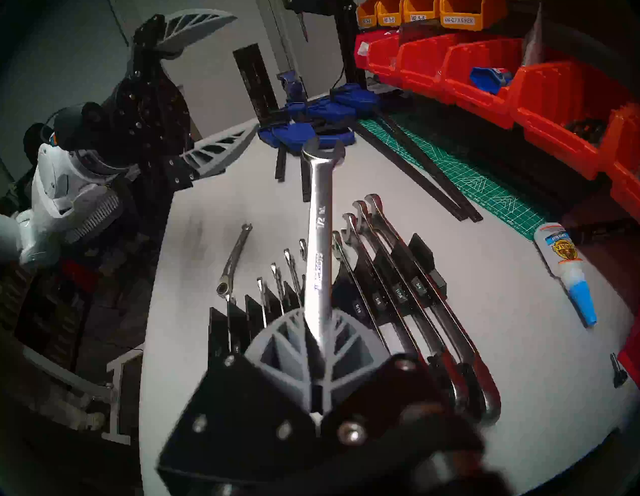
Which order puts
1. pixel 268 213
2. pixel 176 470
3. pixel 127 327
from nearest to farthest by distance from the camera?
pixel 176 470, pixel 268 213, pixel 127 327

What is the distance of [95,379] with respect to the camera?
1.211 m

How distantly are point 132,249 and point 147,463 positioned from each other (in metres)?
1.955

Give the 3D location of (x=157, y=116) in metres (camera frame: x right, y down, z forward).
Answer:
(-0.140, -0.113, 0.186)

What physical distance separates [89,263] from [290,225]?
1.713 meters

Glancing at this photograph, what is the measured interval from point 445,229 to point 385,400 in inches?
9.86

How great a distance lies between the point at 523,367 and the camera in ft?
0.529

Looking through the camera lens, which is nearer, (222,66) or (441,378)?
(441,378)

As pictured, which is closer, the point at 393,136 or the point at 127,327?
the point at 393,136

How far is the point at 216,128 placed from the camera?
1.943m

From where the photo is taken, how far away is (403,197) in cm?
32.0

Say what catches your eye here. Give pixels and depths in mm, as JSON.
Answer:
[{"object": "green cutting mat", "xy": [452, 162], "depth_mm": 347}, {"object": "short wrench", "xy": [235, 257], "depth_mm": 308}, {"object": "long chrome wrench", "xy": [320, 222], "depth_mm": 132}, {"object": "black case", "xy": [423, 257], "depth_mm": 212}]

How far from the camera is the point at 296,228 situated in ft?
1.077

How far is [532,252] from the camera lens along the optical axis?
0.728ft

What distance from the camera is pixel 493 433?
13.9 cm

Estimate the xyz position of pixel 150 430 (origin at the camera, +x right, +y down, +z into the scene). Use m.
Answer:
(-0.158, 0.172, 0.188)

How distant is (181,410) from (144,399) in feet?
0.171

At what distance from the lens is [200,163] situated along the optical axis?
18.2 centimetres
